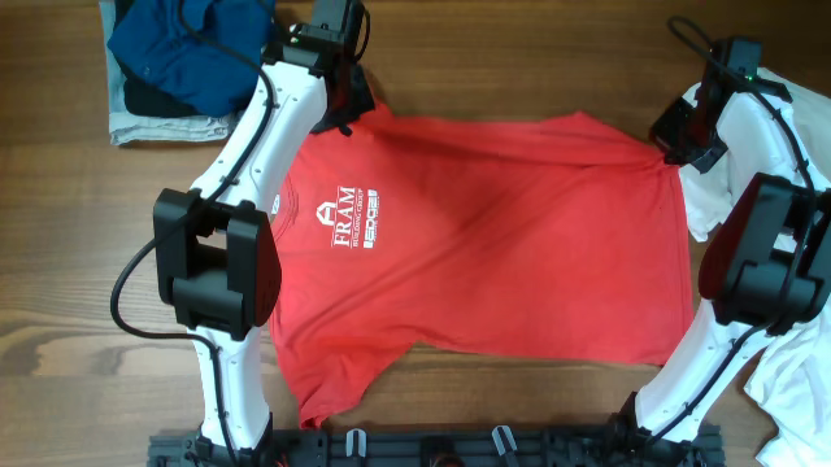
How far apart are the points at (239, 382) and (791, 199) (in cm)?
53.7
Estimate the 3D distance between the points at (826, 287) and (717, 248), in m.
0.091
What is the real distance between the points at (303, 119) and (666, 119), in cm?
54.6
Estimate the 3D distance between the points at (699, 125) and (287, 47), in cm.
51.9
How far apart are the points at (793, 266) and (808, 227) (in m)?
0.044
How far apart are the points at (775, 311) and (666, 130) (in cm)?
38.8
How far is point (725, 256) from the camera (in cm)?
53.7
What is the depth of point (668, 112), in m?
0.853
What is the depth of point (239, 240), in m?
0.482
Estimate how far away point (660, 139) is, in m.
0.856
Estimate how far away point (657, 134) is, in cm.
85.1
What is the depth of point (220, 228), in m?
0.530
